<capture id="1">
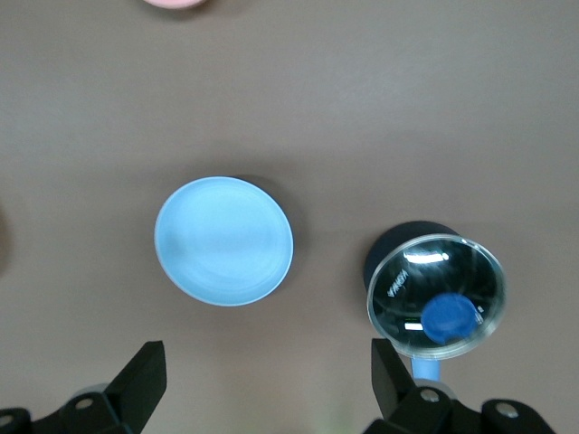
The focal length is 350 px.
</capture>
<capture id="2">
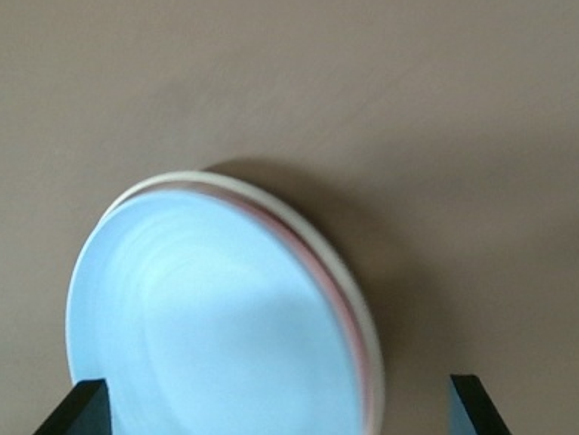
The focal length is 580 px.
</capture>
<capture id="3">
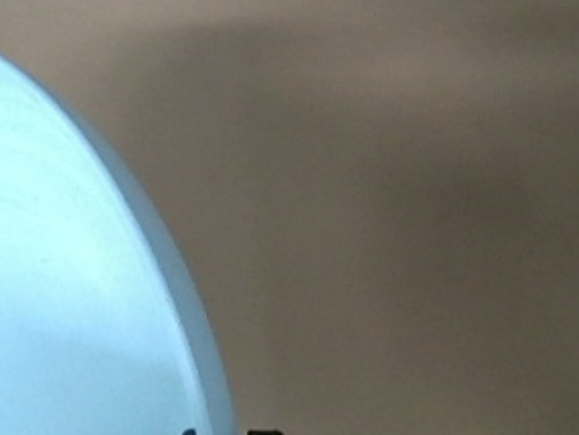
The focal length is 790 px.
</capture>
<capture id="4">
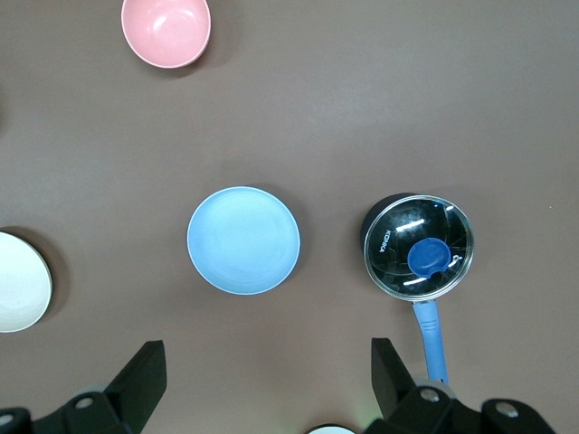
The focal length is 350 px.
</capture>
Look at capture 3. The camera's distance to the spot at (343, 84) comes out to 31.5 cm.
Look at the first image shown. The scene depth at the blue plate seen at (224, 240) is 51.9 cm.
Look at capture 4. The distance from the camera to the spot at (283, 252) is 63.5 cm.
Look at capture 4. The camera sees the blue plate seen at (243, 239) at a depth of 63.4 cm.
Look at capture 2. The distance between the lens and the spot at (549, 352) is 24.9 cm.
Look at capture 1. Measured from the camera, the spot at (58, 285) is 55.7 cm away.
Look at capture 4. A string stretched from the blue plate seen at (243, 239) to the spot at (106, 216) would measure 25.3 cm.
